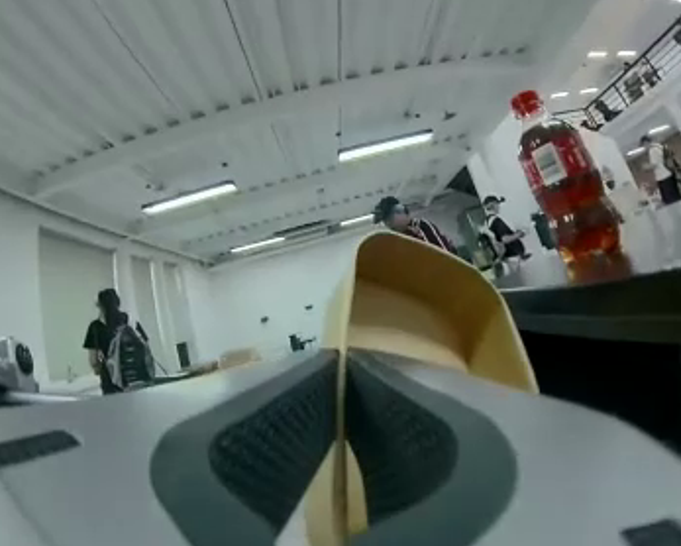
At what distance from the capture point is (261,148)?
2992 millimetres

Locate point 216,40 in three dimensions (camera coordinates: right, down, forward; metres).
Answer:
(-0.838, -1.486, 1.470)

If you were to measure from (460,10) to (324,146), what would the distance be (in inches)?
82.70

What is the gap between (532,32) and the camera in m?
1.963

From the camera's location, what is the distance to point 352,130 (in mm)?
3123

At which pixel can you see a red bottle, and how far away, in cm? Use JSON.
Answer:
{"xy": [568, 185], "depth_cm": 20.7}

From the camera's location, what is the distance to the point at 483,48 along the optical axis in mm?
2119

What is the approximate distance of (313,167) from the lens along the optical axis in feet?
12.461

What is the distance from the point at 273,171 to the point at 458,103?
8.163 ft

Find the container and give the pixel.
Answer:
[424, 289]

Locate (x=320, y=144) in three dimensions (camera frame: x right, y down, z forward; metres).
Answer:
(-0.235, -1.501, 3.244)

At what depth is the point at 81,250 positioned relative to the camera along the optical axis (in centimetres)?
342.5

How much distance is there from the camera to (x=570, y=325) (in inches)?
6.39

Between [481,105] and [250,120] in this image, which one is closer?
[250,120]

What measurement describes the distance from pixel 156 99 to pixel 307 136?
1.620m

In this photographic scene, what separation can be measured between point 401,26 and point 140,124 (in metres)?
2.331

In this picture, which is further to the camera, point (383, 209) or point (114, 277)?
point (114, 277)

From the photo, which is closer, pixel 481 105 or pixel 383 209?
pixel 383 209

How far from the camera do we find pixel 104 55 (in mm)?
1266
